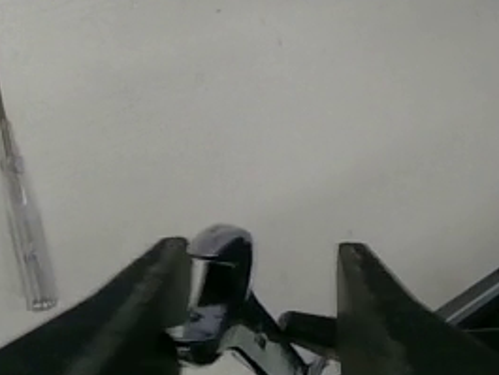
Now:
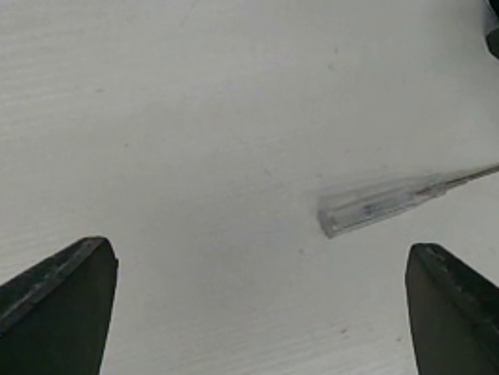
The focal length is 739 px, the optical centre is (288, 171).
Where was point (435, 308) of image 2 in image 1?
on the gripper
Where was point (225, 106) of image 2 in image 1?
out of view
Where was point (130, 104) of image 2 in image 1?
out of view
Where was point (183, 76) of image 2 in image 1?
out of view
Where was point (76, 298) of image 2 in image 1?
on the gripper
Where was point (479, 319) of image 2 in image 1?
on the gripper
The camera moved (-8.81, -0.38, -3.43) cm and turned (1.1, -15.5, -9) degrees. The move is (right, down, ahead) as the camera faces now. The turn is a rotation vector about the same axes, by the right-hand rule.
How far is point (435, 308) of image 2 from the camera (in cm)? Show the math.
Same point in image 1: it moves with the camera, so can't triangulate
Depth ≈ 12.6 cm
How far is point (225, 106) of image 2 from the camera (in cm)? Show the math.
Same point in image 1: out of view, so can't triangulate
Depth ≈ 32.9 cm
